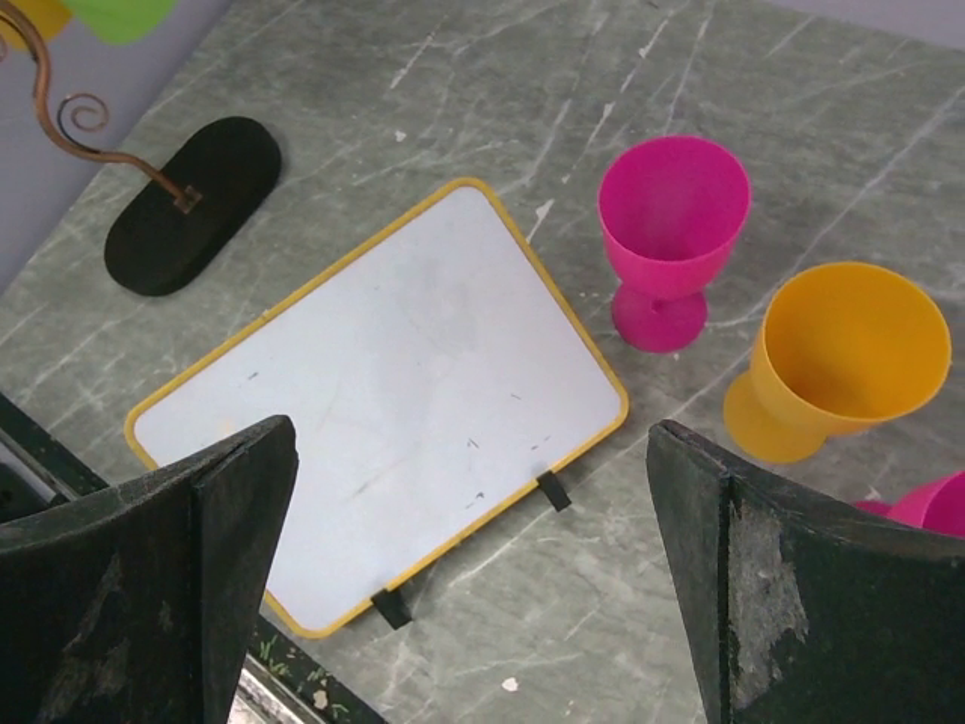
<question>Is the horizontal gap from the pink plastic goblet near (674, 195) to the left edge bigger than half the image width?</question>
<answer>yes</answer>
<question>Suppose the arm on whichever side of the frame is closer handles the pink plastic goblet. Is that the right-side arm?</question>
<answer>yes</answer>
